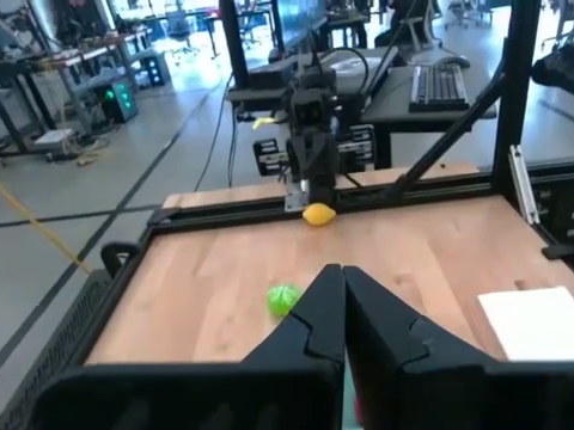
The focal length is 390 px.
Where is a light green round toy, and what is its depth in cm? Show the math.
Location: (285, 293)
Edges: (269, 311), (293, 287)
Apparent span = sqrt((293 - 269)^2 + (311 - 287)^2) = 34 px
Real span: about 4.7 cm
Distance = focal length * real span / apparent span = 390 * 4.7 / 34 = 53.9 cm
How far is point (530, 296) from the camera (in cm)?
52.5
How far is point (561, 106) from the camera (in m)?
3.297
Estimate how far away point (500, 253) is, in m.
0.618
